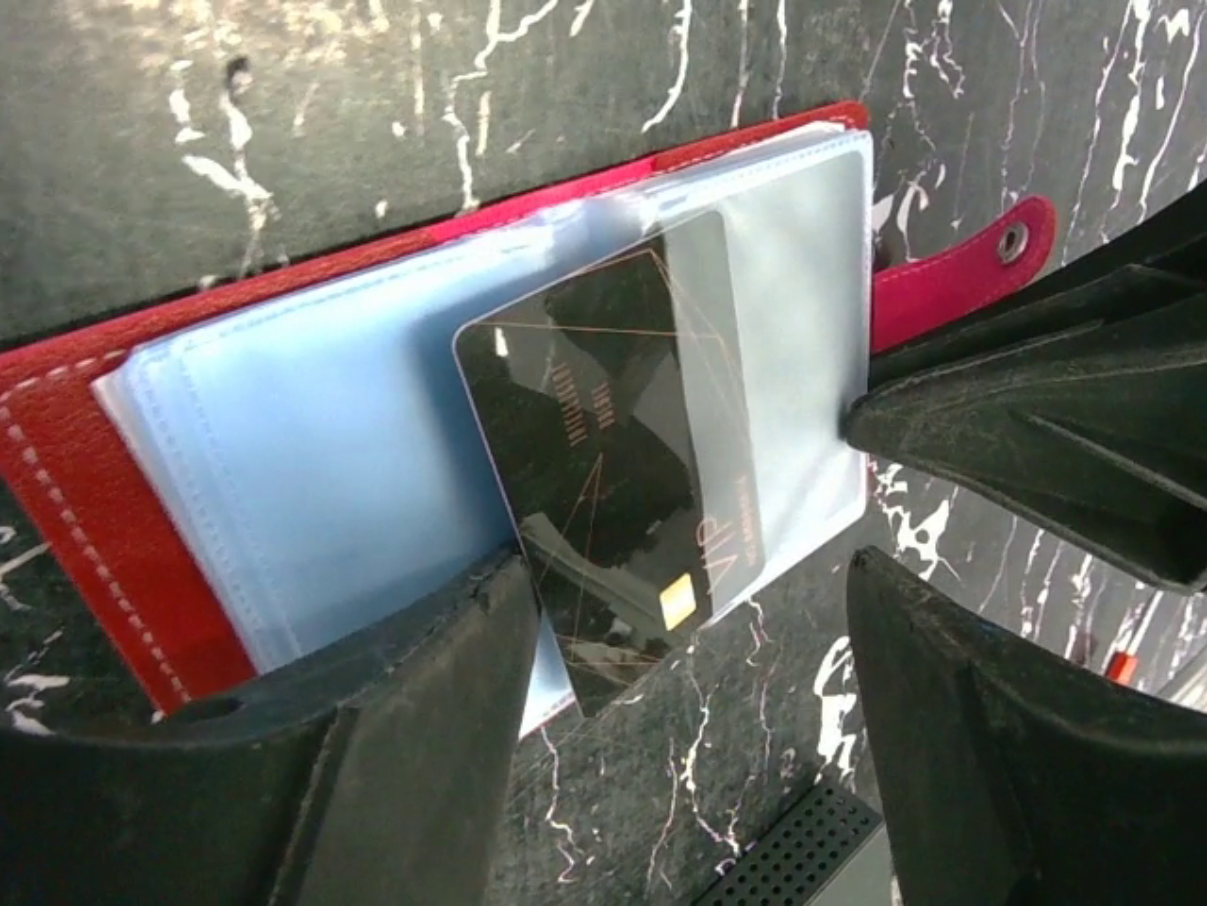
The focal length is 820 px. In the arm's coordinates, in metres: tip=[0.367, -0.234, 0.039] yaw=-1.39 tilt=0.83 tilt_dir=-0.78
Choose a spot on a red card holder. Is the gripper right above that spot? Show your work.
Red card holder: pixel (31, 410)
Going straight down, the gripper lands at: (657, 538)
Offset right in the picture ≈ -0.084 m
Offset up in the picture ≈ 0.045 m
Picture right, in the arm's axes = (cos(yaw), sin(yaw)) = (cos(-1.39), sin(-1.39)) = (0.180, -0.984)
Picture up, in the arm's axes = (-sin(yaw), cos(yaw)) = (0.984, 0.180)
Move = offset right × picture right + offset up × picture up = -0.084 × (0.180, -0.984) + 0.045 × (0.984, 0.180) = (0.029, 0.091) m
Goal = tip + move = (0.367, -0.234) + (0.029, 0.091) = (0.396, -0.143) m
Distance to move = √(0.029² + 0.091²) = 0.096 m
Lined up (within 0.02 m)? 0.096 ≥ 0.02, so no
